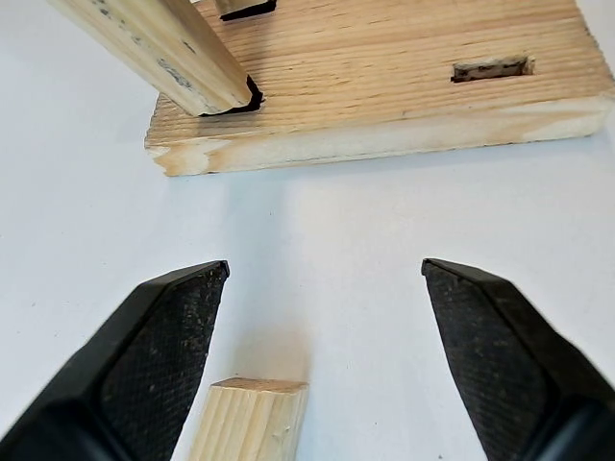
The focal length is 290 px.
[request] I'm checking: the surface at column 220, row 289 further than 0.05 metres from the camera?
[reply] yes
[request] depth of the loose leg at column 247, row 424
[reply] about 0.11 metres
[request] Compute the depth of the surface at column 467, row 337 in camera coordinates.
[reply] about 0.07 metres
